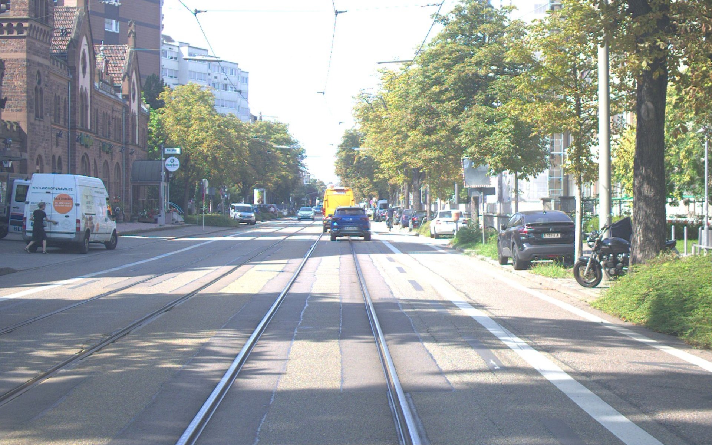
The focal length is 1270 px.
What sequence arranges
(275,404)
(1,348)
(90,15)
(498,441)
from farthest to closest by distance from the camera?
(90,15) → (1,348) → (275,404) → (498,441)

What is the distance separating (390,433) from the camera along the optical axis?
8447mm

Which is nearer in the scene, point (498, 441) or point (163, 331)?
point (498, 441)

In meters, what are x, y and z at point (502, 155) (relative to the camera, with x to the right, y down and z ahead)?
(4.61, -1.94, 39.42)

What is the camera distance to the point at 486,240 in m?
47.3

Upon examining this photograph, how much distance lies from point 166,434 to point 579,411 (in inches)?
119

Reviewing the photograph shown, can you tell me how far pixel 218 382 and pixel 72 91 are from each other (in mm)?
57729

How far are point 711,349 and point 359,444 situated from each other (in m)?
7.70

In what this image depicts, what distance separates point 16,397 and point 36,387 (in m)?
0.27

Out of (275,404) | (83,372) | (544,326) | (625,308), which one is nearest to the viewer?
(275,404)

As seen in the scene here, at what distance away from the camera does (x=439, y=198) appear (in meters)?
78.7

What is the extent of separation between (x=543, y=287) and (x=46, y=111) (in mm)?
40493

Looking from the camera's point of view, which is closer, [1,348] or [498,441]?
[498,441]

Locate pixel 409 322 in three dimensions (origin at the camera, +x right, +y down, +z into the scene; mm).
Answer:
(720, 1336, 16356)

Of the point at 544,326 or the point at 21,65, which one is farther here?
the point at 21,65

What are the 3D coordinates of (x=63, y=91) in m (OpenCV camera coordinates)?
(-14.37, -6.23, 62.84)

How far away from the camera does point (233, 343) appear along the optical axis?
13660mm

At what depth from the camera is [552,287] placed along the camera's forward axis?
25.3m

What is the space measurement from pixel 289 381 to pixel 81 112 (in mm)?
59510

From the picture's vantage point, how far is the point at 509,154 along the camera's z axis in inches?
1555

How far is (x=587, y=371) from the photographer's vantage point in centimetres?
1192

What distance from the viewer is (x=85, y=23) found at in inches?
2741

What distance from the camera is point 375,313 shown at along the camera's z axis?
57.4 feet
